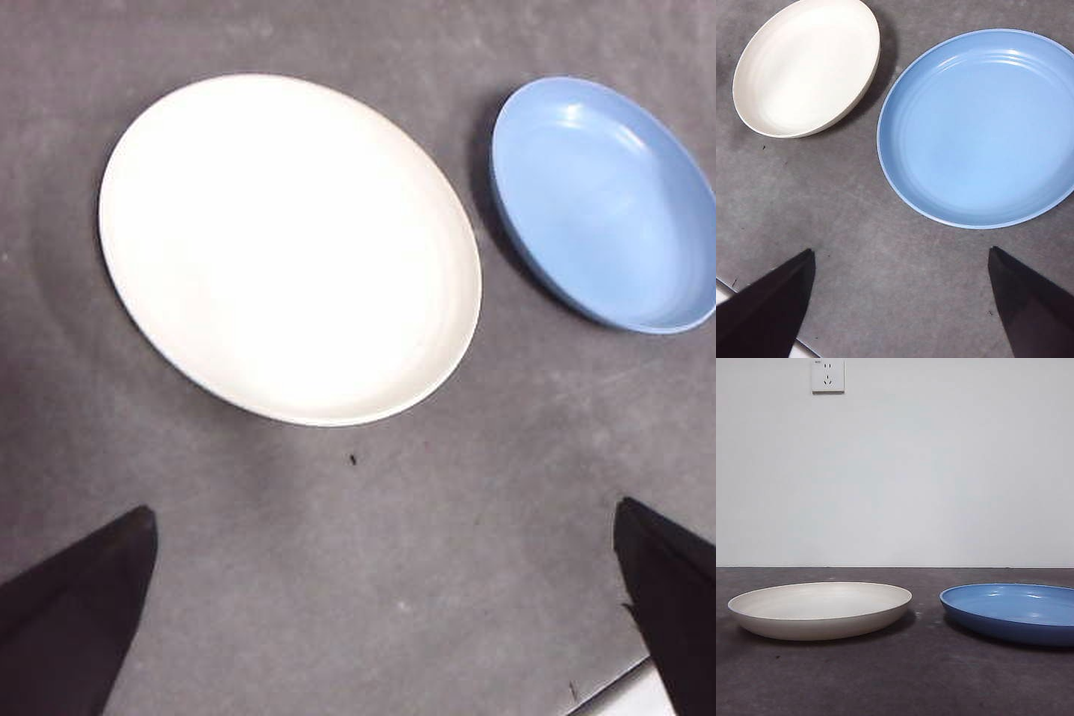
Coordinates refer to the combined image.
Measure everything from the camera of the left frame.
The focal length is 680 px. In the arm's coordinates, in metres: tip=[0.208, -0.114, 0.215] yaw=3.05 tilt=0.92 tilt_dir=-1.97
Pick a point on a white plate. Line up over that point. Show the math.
White plate: at (289, 246)
Spot straight below the gripper: (222, 643)
Offset right in the image ≈ 0.012 m
Offset up in the image ≈ 0.200 m
Image right, in the arm's axes = (cos(yaw), sin(yaw)) = (cos(3.05), sin(3.05)) = (-0.996, 0.091)
Image up, in the arm's axes = (-sin(yaw), cos(yaw)) = (-0.091, -0.996)
Move = offset right × image right + offset up × image up = 0.012 × (-0.996, 0.091) + 0.200 × (-0.091, -0.996) = (-0.030, -0.198) m
New position = tip + move = (0.208, -0.114) + (-0.030, -0.198) = (0.178, -0.312) m
Distance to move = √((-0.030)² + (-0.198)²) = 0.200 m
Lined up before the move (within 0.02 m)? 0.200 ≥ 0.02, so no
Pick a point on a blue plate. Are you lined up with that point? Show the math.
Blue plate: at (611, 201)
Spot straight below the gripper: (222, 643)
Offset right in the image ≈ 0.245 m
Offset up in the image ≈ 0.305 m
Image right, in the arm's axes = (cos(yaw), sin(yaw)) = (cos(3.05), sin(3.05)) = (-0.996, 0.091)
Image up, in the arm's axes = (-sin(yaw), cos(yaw)) = (-0.091, -0.996)
Move = offset right × image right + offset up × image up = 0.245 × (-0.996, 0.091) + 0.305 × (-0.091, -0.996) = (-0.272, -0.281) m
New position = tip + move = (0.208, -0.114) + (-0.272, -0.281) = (-0.064, -0.395) m
Distance to move = √((-0.272)² + (-0.281)²) = 0.391 m
Lined up (within 0.02 m)? 0.391 ≥ 0.02, so no
